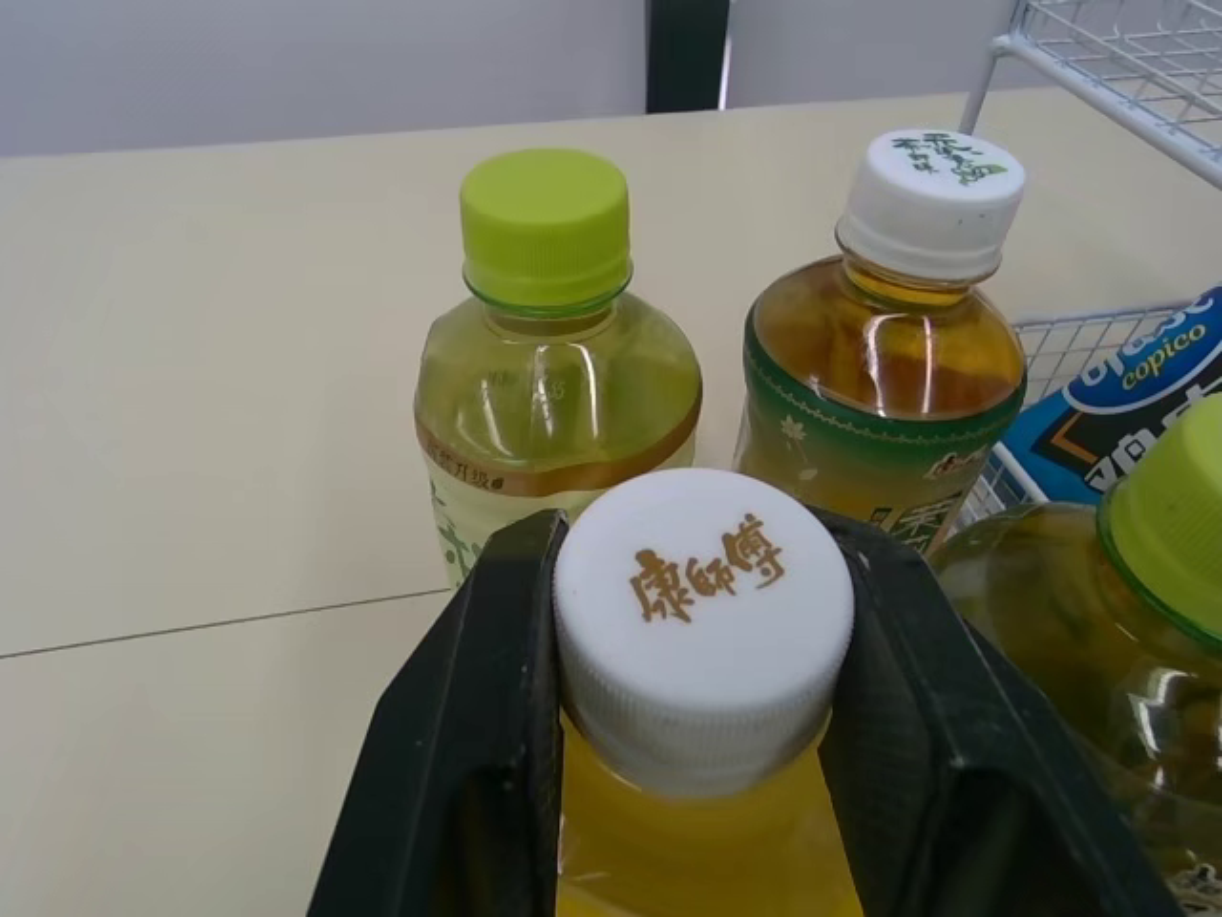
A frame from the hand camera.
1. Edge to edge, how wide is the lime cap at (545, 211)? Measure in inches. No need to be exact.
1 inch
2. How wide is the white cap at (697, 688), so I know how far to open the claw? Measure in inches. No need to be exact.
1 inch
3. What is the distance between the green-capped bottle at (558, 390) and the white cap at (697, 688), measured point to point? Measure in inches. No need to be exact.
3 inches
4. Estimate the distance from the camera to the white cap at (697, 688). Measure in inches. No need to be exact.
3 inches
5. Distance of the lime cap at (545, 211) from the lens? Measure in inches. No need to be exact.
5 inches
